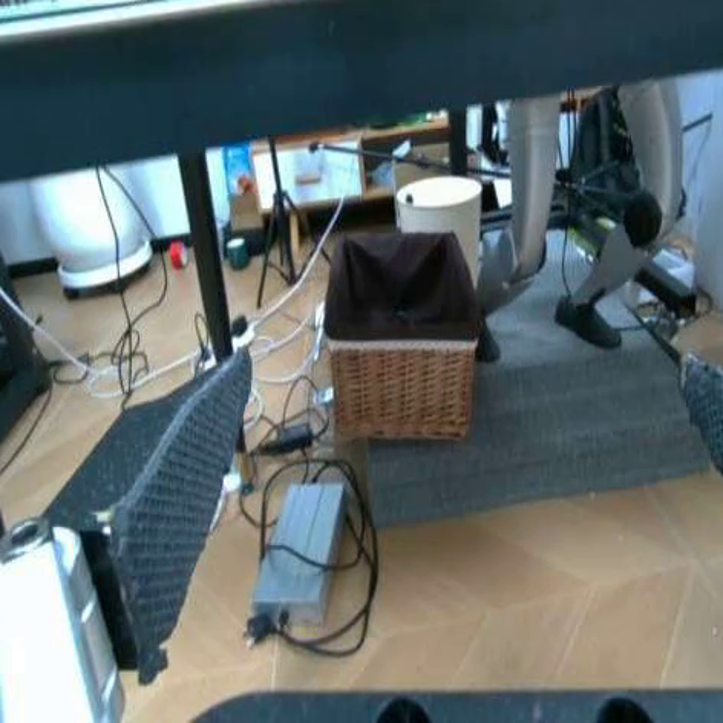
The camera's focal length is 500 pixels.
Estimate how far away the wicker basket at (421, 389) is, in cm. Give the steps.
True size ≈ 29.1 cm
Edges: (334, 389), (472, 389)
Size in the image = 472 - 334 = 138 px
Distance = focal length * true size / size in the image = 500 * 29.1 / 138 = 105.4 cm
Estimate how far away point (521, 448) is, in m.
1.062
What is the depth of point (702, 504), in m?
1.054
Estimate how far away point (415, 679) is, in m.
0.839
